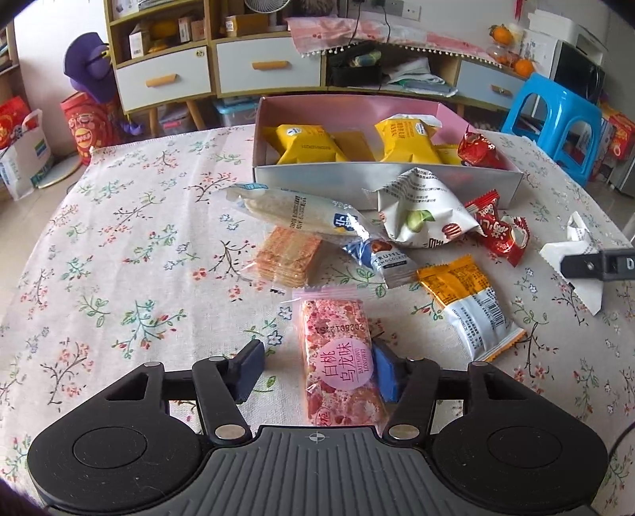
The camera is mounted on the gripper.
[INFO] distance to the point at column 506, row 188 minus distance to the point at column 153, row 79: -530 mm
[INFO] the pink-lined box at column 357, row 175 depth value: 216 mm
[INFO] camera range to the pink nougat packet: 129 mm
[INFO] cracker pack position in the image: column 288, row 258
